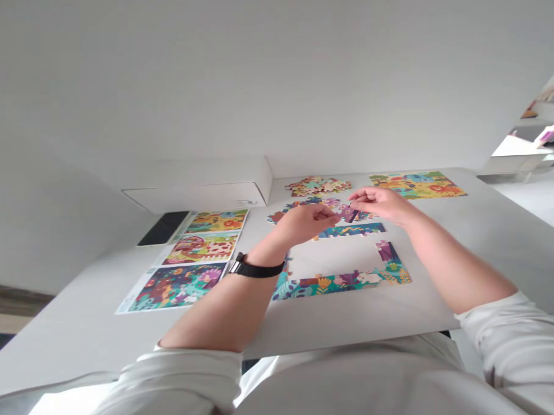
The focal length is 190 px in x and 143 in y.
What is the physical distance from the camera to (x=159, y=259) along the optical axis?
1.992 ft

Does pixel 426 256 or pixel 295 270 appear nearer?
pixel 426 256

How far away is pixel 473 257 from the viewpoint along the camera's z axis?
222mm

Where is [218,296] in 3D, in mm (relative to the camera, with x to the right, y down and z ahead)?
(-76, 162, 294)

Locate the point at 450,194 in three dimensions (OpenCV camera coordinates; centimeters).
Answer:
(60.3, -6.9, 53.4)

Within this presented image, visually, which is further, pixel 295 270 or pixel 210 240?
pixel 210 240

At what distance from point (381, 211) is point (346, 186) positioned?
39.6cm

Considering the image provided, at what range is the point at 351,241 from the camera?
472 millimetres

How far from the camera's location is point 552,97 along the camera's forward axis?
59.27 inches

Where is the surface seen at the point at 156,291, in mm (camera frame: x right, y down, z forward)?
(-246, 243, 509)

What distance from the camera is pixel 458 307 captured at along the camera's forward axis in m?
0.23

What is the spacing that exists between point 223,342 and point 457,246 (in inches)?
15.77

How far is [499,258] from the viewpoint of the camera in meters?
0.34

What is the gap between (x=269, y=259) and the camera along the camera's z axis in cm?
30.7

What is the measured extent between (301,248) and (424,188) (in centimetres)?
54.1

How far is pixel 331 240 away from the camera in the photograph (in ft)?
1.62

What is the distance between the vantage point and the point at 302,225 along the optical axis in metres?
0.32

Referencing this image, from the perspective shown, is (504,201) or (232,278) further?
(504,201)

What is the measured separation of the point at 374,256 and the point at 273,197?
0.45 meters

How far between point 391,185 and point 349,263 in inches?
17.99

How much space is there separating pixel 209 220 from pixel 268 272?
42.6cm
